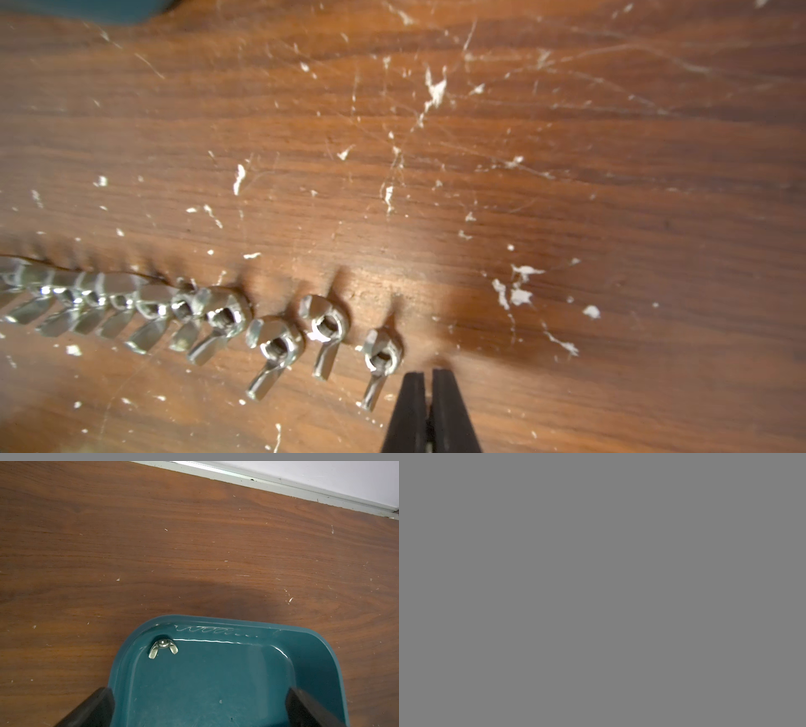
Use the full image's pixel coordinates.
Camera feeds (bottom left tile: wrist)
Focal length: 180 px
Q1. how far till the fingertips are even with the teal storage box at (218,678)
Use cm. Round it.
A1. 9 cm

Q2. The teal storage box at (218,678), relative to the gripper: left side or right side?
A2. right

